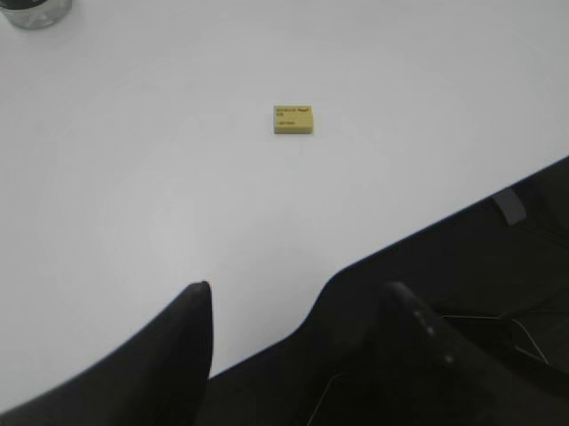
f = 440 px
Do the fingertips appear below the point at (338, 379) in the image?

no

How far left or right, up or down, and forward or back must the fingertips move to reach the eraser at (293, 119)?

right 4 mm / up 4 mm / forward 254 mm

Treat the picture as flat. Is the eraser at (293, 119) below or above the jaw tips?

above

